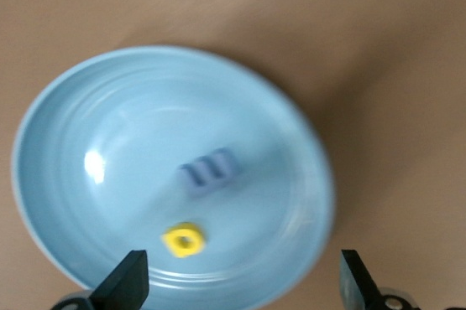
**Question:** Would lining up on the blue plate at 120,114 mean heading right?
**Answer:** No.

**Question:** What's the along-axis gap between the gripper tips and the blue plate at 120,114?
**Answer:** 1.7 in.

